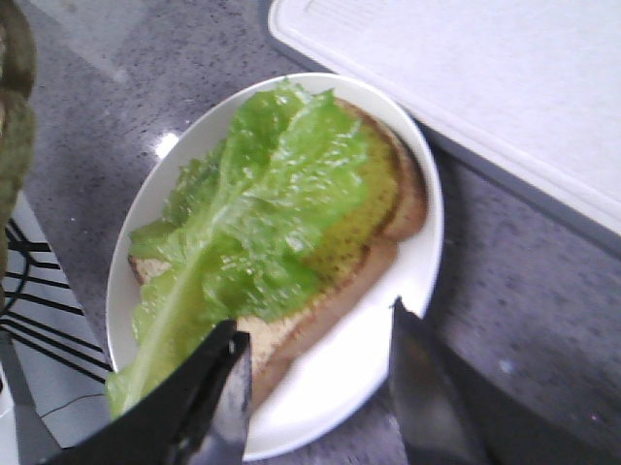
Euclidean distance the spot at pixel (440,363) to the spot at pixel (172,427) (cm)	4.7
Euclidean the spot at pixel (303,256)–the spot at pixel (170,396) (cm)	11.1
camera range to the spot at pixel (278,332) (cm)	19.5
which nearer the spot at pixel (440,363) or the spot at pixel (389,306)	spot at pixel (440,363)
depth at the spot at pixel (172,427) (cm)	7.1
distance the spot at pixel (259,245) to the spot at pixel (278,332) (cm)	3.7
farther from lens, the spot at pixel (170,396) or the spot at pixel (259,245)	spot at pixel (259,245)
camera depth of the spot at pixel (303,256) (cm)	18.8
